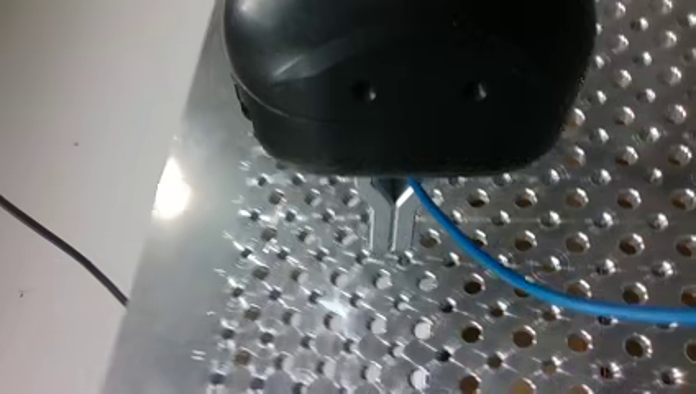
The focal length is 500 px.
What depth would a depth sensor at the camera report for pixel (x=156, y=233)? Measure in mm.
267
What depth would a depth sensor at the camera report for pixel (x=307, y=288)? Measure in mm.
231
What depth would a depth sensor at the camera report for pixel (x=534, y=266)? Measure in mm.
206
